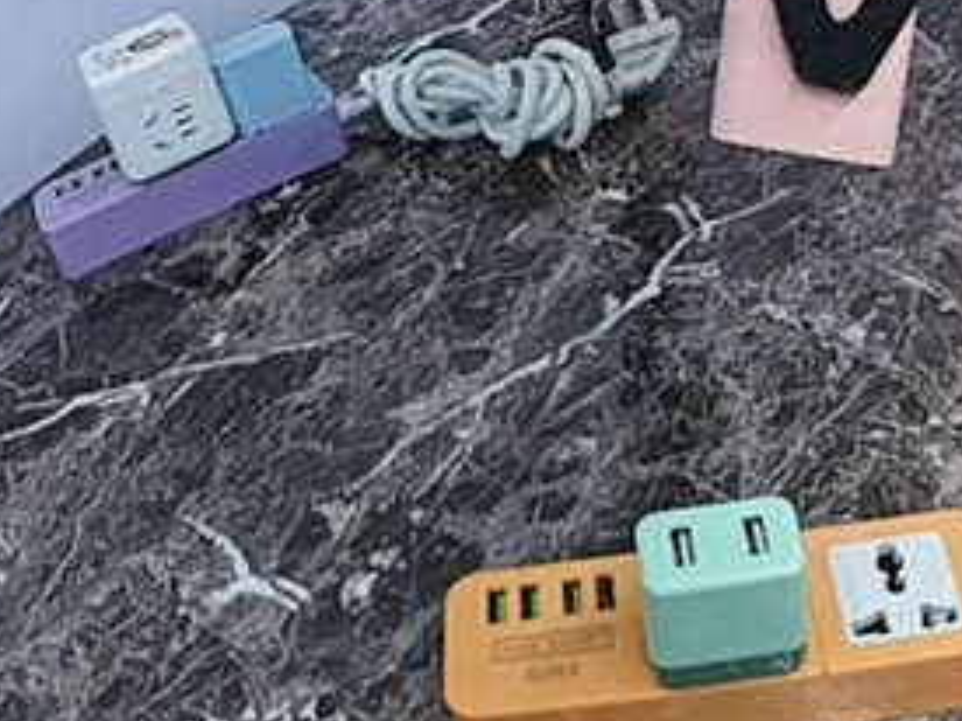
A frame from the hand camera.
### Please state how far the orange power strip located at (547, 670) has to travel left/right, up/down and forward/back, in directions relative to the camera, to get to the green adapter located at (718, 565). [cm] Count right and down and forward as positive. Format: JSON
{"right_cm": 3.8, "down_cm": -3.2, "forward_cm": -4.3}

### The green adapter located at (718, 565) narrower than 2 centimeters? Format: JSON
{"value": false}

